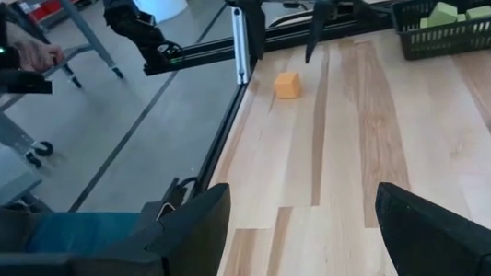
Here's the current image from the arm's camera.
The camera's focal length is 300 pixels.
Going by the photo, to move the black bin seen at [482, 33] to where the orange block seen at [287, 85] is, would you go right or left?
left
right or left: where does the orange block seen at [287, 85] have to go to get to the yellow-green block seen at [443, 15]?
right
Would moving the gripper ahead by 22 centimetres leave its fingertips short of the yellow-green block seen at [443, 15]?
Yep
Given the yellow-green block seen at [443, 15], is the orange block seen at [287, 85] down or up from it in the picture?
down
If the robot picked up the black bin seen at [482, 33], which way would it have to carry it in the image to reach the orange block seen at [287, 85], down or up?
down
